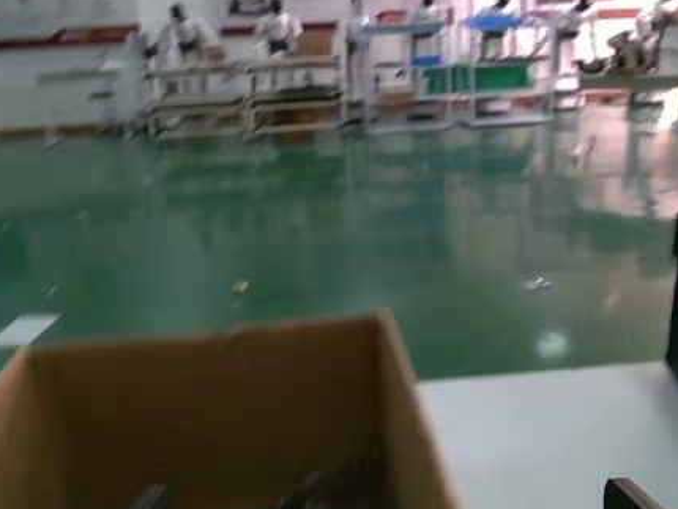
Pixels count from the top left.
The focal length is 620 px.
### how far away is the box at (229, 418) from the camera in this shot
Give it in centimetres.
43.0 centimetres

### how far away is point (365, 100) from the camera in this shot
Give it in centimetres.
626.2 centimetres

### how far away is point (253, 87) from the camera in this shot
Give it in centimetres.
618.7 centimetres

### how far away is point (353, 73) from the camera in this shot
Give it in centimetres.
635.7 centimetres

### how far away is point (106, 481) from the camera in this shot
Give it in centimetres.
44.1 centimetres

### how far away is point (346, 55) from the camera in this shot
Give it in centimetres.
627.3 centimetres

